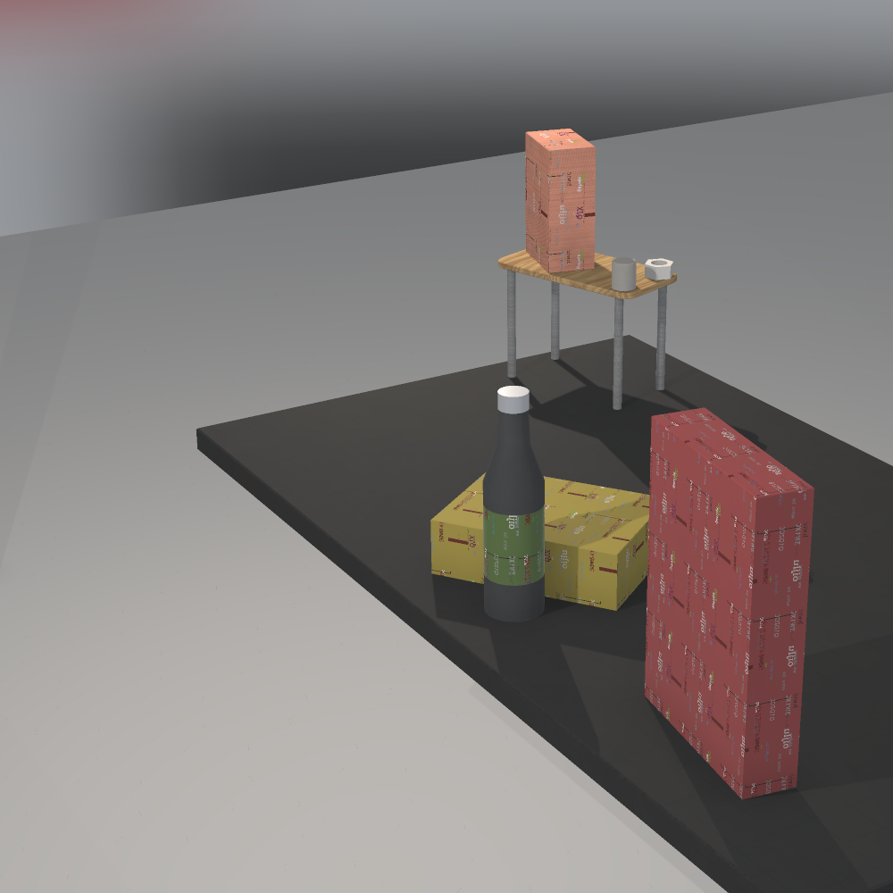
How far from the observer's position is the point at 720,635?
1.643 metres

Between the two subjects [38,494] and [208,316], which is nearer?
[38,494]

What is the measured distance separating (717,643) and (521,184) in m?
5.114

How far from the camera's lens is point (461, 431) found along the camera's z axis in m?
2.405

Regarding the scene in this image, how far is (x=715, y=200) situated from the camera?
6.436 metres

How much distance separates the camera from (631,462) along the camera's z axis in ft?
7.581

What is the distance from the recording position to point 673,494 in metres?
1.687

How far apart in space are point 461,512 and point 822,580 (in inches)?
14.71

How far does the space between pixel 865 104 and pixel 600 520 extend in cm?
596.4

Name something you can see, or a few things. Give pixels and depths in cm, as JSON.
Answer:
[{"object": "box", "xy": [575, 541], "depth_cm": 197.2}]

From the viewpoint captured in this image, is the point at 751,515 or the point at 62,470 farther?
the point at 62,470

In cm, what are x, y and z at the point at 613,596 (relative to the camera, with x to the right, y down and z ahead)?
(16.5, 14.8, 196.1)

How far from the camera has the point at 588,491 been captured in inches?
82.02

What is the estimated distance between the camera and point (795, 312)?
539.7 cm

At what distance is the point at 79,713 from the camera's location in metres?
3.483

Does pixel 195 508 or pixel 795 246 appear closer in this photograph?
pixel 195 508

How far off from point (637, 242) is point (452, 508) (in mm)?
4073

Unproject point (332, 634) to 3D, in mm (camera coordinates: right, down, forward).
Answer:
(-214, 354, 3739)
